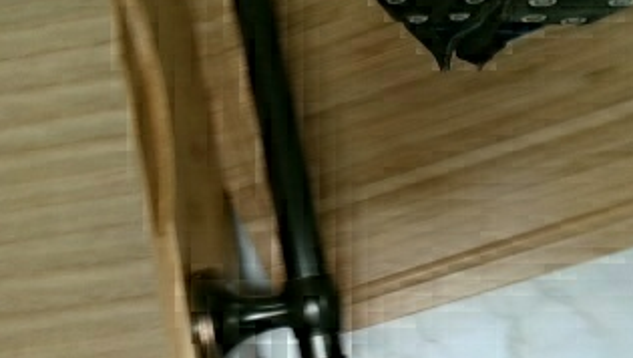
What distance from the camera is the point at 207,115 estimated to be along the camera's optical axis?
1.213 ft

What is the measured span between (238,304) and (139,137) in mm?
91

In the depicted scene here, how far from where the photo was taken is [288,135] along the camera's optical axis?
1.017ft

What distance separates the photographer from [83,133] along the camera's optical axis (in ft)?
1.264

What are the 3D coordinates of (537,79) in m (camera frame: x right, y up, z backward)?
(0.125, 0.056, -0.348)

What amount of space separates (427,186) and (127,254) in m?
0.180

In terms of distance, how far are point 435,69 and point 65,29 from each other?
0.759 feet

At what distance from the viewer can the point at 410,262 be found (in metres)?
0.347

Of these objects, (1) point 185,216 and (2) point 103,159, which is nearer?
(1) point 185,216

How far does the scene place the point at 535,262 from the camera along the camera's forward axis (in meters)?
0.336

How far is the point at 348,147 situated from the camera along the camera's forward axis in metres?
0.361

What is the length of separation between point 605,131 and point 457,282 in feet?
0.384

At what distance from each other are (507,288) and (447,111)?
0.345 ft

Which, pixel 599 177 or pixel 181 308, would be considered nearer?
pixel 181 308

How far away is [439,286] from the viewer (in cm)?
34.3

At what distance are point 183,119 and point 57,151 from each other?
10.8cm

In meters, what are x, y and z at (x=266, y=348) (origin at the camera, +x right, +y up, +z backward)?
(-0.029, -0.098, -0.361)

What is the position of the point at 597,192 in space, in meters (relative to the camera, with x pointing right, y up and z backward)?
(0.154, -0.007, -0.335)

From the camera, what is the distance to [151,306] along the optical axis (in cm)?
36.4

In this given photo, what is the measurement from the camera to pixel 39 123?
391mm
